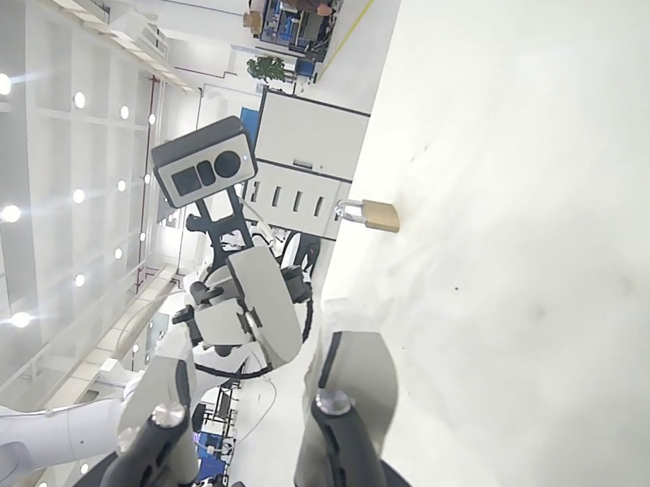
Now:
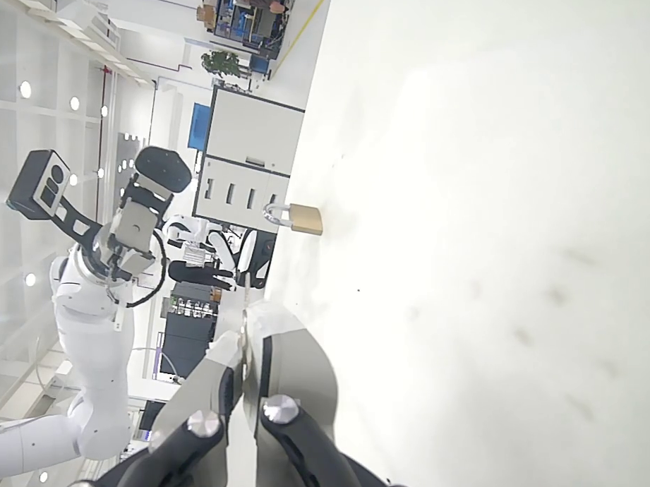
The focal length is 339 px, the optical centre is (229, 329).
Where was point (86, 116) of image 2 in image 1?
[135, 124]
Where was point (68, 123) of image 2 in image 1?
[118, 132]
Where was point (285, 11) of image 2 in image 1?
[332, 13]
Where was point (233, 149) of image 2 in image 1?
[281, 152]
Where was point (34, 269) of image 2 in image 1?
[83, 270]
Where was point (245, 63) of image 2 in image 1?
[290, 67]
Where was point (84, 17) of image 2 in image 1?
[135, 28]
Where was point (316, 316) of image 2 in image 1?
[391, 314]
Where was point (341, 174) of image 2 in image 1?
[423, 168]
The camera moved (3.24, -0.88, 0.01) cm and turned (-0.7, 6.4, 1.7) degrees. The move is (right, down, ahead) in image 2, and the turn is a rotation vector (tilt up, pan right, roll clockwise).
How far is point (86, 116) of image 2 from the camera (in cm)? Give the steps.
In image 1: (135, 124)
Lens distortion: too large to triangulate
Depth ≈ 576.8 cm
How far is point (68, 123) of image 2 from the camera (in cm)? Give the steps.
In image 1: (118, 132)
Lens distortion: too large to triangulate
Depth ≈ 531.0 cm
